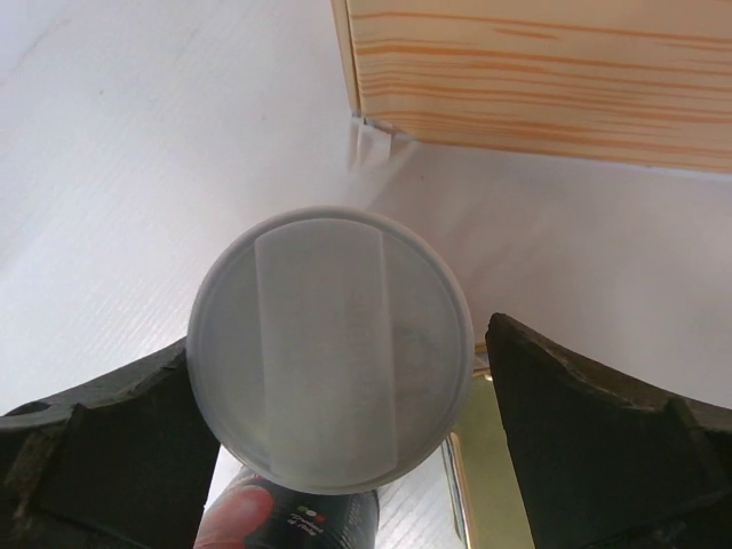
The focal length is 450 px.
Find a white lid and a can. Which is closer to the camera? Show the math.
White lid: pixel (328, 345), depth ≈ 10.2 cm
Can: pixel (278, 517), depth ≈ 14.7 cm
Comparison: 10.2 < 14.7
Closer to the camera: white lid
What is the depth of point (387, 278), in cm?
10.2
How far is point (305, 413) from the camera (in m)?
0.103
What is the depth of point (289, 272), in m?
0.101
